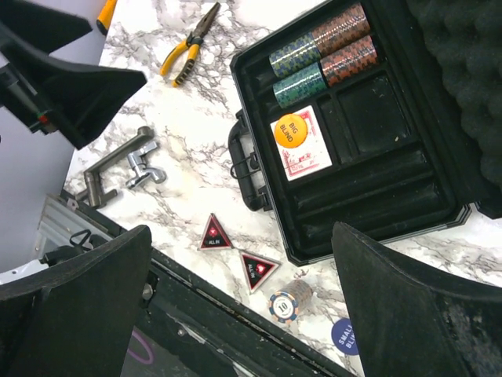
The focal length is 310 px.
1. Find the depth of the yellow button. Use inches. Format: JSON
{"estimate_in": 17.1}
2. Tool tip moves 18 in along its heading. Still short of the case handle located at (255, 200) afterwards? Format: JSON
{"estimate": false}
3. The yellow button is on the left or the right of the end effector? Format: JSON
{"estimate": "right"}
4. Lateral shift needed to align the end effector with the case handle? Use inches. Format: JSON Count right as positive.
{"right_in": 0.4}
